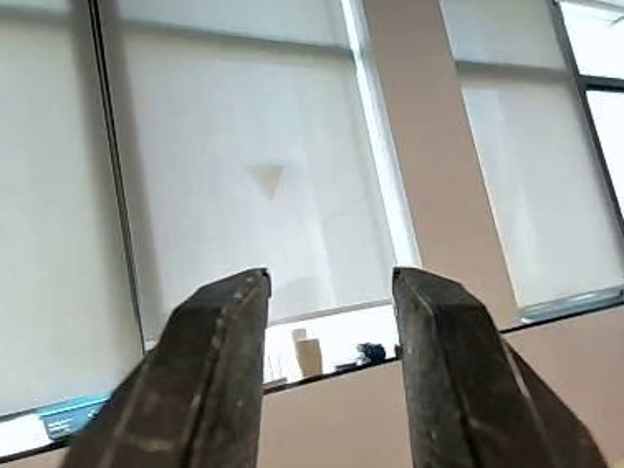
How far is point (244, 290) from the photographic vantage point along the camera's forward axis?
79 millimetres

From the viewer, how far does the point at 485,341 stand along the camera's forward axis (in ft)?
0.214

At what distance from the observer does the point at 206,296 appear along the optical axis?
0.252 ft

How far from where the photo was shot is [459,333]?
0.066 metres

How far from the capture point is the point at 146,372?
63 mm

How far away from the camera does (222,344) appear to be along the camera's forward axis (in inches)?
2.60

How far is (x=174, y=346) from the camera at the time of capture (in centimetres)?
6.6
